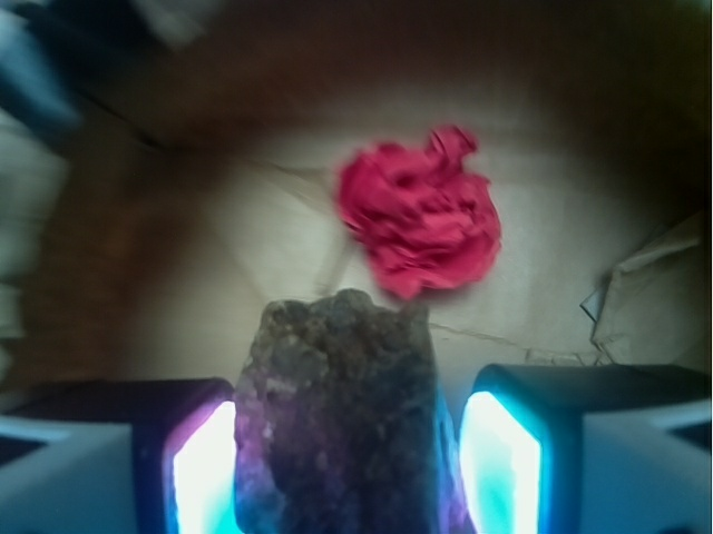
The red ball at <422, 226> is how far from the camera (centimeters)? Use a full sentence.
Along the camera's viewing axis, the red ball at <422, 226> is 11.9 centimeters out.
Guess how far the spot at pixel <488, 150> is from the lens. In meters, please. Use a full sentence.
Seen from the camera, the spot at pixel <488, 150> lies at a depth of 0.152 meters.
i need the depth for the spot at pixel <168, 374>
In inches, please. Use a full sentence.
In this image, the depth of the spot at pixel <168, 374> is roughly 6.3 inches.
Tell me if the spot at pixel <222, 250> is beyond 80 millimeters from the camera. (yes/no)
yes
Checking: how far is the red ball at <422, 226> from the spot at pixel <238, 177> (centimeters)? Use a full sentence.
The distance separating the red ball at <422, 226> and the spot at pixel <238, 177> is roughly 9.0 centimeters.
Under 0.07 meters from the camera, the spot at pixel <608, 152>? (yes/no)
no
